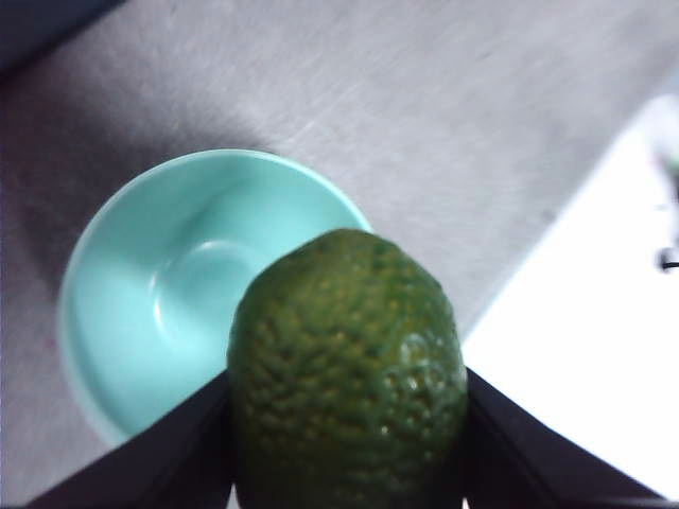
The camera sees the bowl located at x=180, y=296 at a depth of 0.224 m.
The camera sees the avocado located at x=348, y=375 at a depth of 0.078 m.
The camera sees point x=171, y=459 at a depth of 0.078 m.
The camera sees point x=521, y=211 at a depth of 0.302 m.
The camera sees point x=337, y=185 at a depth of 0.259 m.
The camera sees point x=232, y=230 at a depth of 0.229 m.
